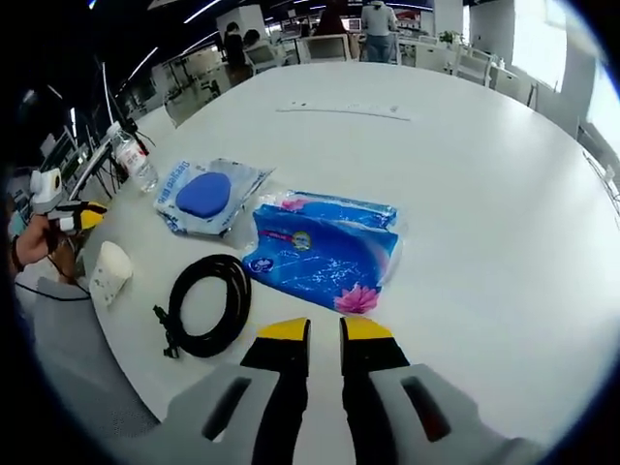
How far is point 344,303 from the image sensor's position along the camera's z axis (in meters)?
0.155

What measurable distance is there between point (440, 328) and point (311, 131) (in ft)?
1.080

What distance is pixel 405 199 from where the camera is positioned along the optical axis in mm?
209

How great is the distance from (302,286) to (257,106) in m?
0.492

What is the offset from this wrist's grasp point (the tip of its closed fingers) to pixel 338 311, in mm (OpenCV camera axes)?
(5, 12, 27)

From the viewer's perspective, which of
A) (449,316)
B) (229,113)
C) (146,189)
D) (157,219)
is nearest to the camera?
(449,316)

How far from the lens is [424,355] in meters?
0.121

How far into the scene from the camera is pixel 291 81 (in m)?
0.556

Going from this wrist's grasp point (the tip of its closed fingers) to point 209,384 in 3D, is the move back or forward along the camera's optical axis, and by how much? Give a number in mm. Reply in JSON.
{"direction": "back", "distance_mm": 80}

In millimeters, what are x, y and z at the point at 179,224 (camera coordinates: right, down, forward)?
(-194, -4, 239)

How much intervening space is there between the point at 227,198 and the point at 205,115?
50.0cm

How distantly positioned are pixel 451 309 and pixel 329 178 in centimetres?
19.4

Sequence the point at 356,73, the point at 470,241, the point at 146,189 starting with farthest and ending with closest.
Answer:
the point at 356,73
the point at 146,189
the point at 470,241

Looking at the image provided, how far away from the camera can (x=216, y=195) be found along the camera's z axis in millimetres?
246

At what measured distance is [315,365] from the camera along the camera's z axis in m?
0.132

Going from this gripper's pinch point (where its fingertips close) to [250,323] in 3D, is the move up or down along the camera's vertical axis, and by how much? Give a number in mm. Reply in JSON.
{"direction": "down", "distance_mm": 29}

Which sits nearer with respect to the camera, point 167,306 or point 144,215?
point 167,306

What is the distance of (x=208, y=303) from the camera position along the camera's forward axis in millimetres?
173

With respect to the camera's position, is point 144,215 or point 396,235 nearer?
point 396,235

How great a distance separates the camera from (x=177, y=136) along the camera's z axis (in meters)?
0.483

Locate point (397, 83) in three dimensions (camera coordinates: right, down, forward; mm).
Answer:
(225, -407, 444)

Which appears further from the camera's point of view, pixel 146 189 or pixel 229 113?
pixel 229 113

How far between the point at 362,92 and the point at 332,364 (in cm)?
52.5

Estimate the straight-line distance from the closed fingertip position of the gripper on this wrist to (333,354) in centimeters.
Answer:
4.3

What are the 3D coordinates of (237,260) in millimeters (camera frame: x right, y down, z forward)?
(-80, 33, 192)

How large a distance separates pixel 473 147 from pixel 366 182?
218 mm

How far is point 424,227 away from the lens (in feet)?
0.611
